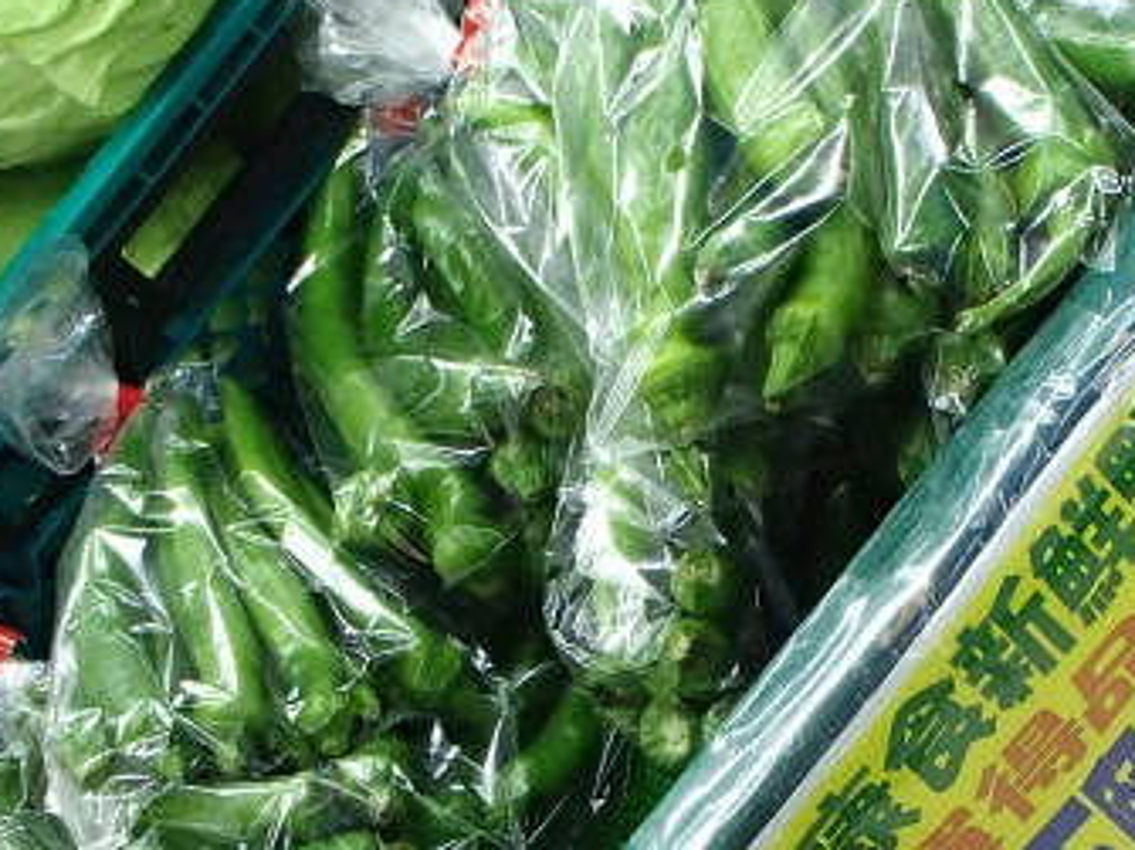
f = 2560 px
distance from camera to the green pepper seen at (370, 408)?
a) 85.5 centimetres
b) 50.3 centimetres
a
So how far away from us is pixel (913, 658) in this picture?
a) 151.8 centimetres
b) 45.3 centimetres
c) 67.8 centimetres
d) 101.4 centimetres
c
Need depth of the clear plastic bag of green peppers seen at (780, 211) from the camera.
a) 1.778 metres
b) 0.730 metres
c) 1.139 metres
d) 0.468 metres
b
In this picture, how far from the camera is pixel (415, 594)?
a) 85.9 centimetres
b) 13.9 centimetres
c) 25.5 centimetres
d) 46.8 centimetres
a
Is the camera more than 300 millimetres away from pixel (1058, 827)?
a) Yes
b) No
a
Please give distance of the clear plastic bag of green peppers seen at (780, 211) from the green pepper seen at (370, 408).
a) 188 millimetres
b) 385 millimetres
a
